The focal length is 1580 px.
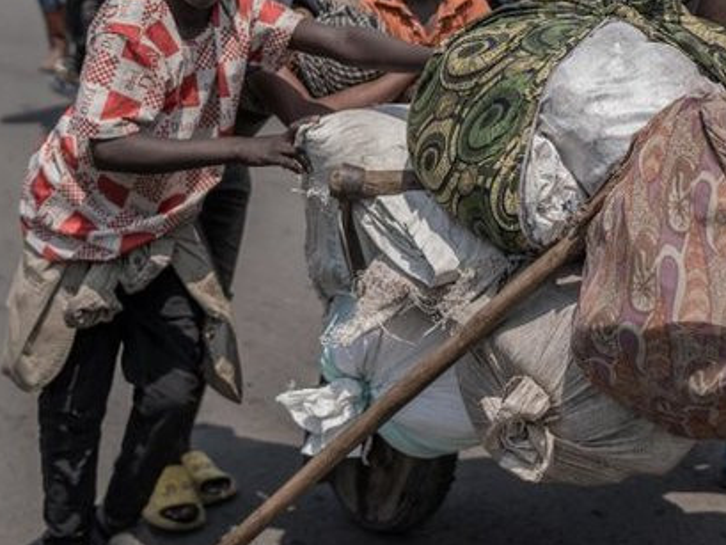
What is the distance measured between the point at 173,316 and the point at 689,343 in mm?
1788

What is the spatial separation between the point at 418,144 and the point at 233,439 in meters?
2.19

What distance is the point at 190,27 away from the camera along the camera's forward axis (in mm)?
3680

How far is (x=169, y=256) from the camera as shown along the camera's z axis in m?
3.88

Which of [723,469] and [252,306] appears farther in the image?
[252,306]

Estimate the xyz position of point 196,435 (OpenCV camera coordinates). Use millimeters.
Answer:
(-529, 521, 5197)

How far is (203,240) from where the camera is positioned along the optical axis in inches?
159

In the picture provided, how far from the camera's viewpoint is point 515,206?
2900mm

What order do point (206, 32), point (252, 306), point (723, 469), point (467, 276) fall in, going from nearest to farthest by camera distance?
point (467, 276), point (206, 32), point (723, 469), point (252, 306)

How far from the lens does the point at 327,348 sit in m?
3.48

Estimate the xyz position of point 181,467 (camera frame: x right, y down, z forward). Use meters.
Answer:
(-0.51, 0.55, 4.60)

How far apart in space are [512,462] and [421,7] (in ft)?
5.78

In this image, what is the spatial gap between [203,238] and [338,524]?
91cm

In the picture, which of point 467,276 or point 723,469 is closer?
point 467,276

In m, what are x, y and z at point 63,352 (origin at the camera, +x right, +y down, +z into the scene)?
(-0.71, 0.19, 3.89)

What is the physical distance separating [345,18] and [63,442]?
4.11 ft

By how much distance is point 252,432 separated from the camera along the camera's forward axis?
5192 mm

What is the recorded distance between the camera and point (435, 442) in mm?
3491

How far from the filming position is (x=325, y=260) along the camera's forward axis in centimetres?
361

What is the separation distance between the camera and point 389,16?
444cm

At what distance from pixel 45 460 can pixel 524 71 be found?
177cm

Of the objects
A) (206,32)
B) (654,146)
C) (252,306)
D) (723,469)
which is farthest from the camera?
(252,306)
